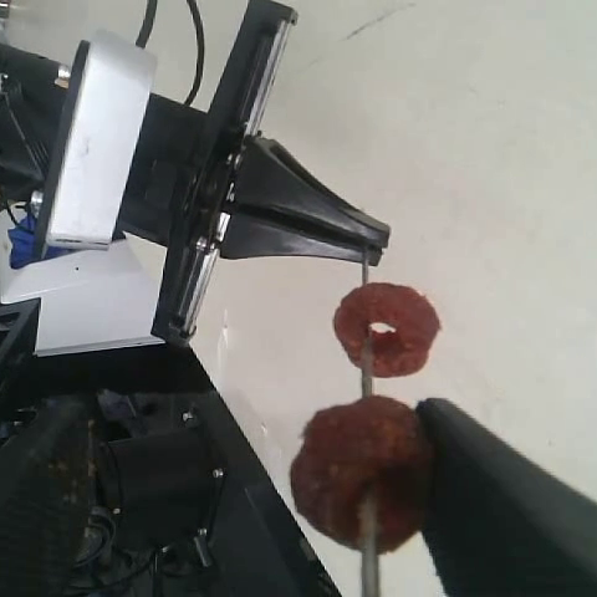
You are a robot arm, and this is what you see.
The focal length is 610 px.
Sideways distance, fingertips to the thin metal skewer near <370, 527>, in cm? Reply in plain English.
About 1.8 centimetres right, I think.
